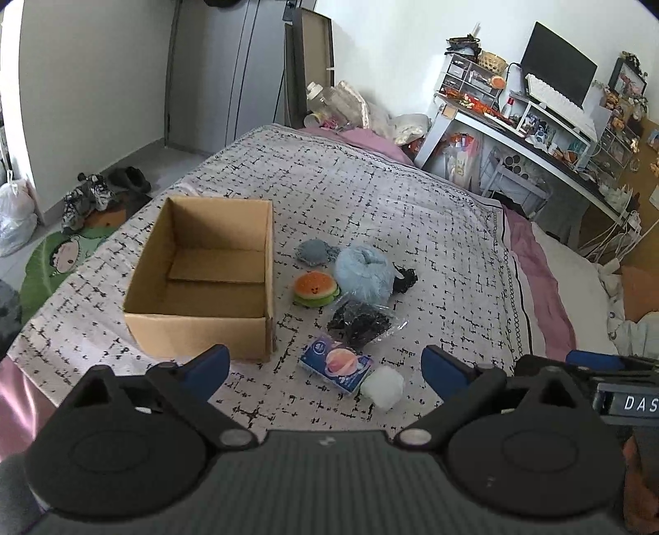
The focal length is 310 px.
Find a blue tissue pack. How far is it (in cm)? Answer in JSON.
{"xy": [328, 357], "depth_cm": 33.3}
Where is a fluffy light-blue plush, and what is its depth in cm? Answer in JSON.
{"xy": [365, 273], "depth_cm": 38.3}
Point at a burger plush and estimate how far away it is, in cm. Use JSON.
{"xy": [314, 288], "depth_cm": 39.7}
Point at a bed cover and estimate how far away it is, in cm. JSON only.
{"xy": [470, 303], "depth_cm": 47.9}
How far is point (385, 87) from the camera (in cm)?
110.3
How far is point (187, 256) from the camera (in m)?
0.417
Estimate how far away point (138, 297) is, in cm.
28.1
